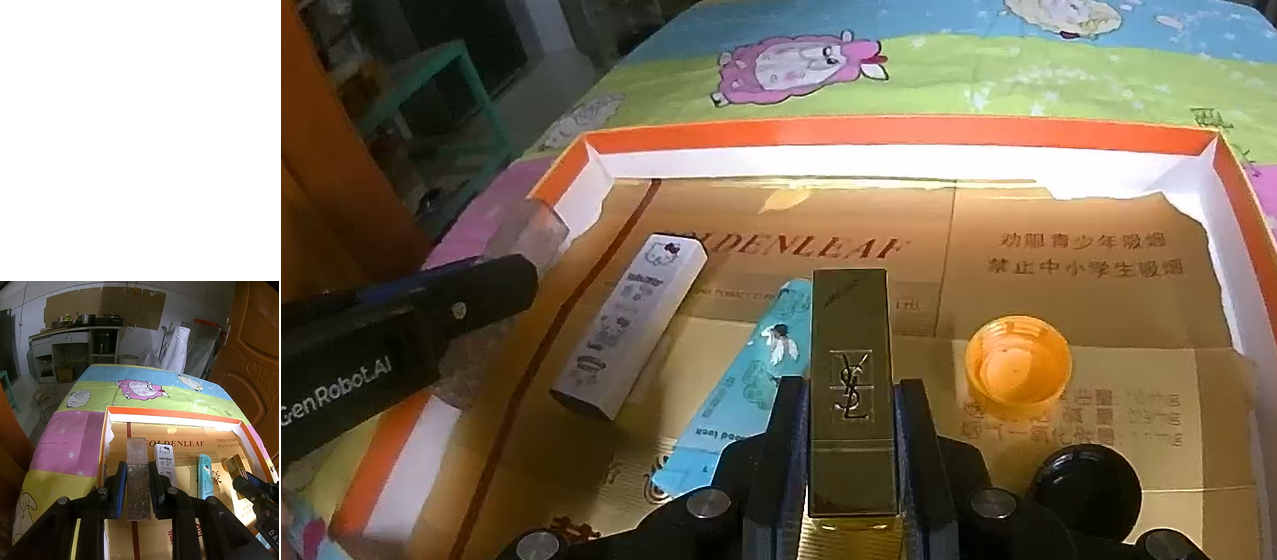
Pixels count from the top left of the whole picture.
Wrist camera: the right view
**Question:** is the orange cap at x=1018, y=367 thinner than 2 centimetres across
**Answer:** No

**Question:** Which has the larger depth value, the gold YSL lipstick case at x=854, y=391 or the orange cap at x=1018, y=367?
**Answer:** The orange cap

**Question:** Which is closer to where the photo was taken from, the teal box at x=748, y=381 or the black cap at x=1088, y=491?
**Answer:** The black cap

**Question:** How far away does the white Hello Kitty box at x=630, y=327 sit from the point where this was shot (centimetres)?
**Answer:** 18.3 centimetres

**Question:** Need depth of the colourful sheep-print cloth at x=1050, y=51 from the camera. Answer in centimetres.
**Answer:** 32.5 centimetres

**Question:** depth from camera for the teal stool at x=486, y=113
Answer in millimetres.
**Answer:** 1361 millimetres

